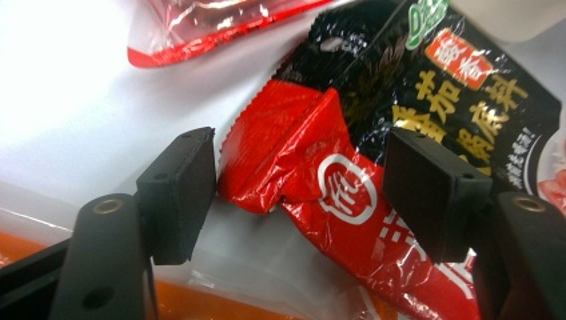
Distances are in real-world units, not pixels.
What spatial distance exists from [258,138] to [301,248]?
4.7 centimetres

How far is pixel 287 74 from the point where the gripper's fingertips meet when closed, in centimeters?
2.9

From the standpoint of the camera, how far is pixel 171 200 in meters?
0.07

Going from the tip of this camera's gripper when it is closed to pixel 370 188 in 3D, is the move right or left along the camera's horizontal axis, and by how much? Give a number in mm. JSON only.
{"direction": "right", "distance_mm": 26}

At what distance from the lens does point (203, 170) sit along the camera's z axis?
0.08 metres

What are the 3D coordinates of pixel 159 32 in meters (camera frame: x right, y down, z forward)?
(-0.048, -0.049, 0.111)

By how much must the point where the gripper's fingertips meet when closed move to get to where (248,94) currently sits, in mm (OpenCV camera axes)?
(-20, -25, 22)

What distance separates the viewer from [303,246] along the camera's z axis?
112mm

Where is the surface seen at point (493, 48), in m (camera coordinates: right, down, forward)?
(0.107, -0.057, 0.147)

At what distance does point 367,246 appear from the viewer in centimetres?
9.3

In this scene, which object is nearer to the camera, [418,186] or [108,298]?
[108,298]

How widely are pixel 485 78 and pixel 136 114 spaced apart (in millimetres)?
161

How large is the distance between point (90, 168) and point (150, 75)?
0.04 m

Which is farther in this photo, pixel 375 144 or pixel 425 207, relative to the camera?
pixel 375 144

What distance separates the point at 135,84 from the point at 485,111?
157mm

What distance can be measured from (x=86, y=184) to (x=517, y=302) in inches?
4.73

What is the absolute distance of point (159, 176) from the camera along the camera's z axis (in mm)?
68

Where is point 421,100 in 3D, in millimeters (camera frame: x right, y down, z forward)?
(64, -28, 133)

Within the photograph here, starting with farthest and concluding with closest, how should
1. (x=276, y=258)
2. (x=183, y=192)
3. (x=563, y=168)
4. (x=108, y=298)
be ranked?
(x=563, y=168)
(x=276, y=258)
(x=183, y=192)
(x=108, y=298)

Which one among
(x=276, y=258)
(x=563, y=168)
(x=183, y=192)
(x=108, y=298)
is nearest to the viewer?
(x=108, y=298)

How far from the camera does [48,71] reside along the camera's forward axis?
11.0 cm

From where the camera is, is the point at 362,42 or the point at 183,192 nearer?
the point at 183,192

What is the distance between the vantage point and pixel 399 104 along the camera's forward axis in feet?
0.42

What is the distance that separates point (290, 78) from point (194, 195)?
0.06 meters

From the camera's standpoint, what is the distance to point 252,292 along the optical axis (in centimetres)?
10.1

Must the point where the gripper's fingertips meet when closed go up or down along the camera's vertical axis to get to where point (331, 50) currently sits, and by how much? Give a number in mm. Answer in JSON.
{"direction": "up", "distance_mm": 39}

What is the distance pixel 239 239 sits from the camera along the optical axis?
107 mm
